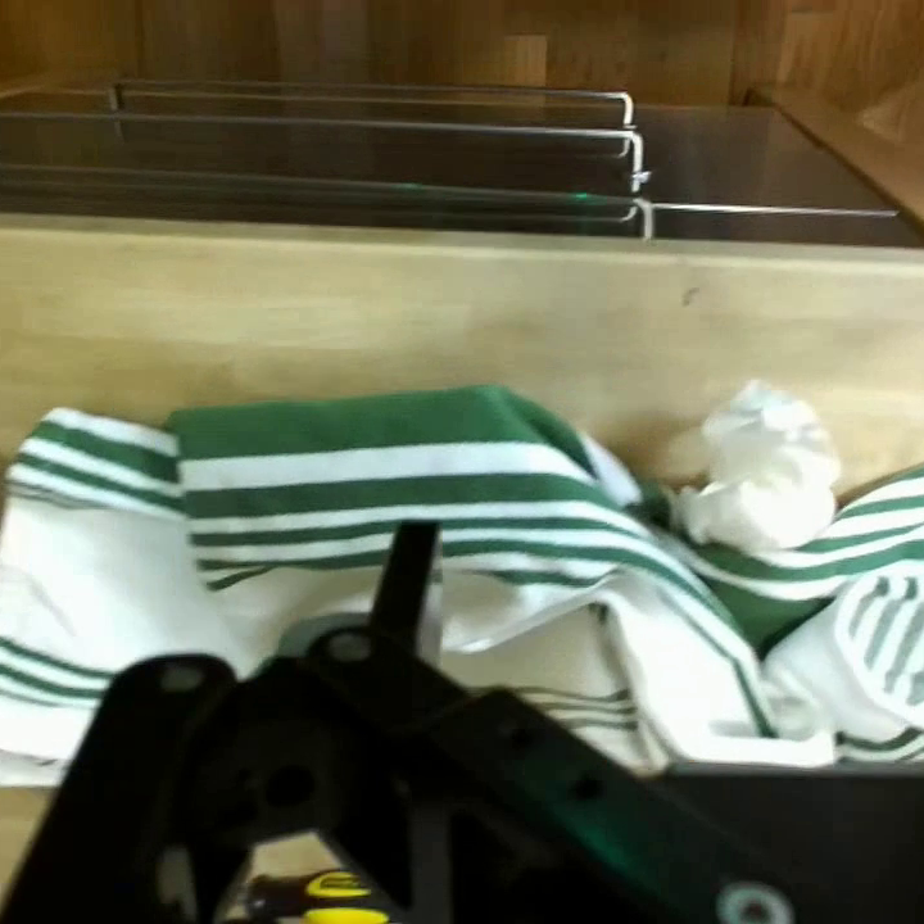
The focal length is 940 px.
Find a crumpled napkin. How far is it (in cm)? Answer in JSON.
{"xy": [765, 471], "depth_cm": 37.1}
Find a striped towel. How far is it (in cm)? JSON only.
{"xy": [402, 496], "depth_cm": 36.6}
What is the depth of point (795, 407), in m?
0.357
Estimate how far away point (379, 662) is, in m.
0.113
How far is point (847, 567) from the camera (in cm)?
39.2
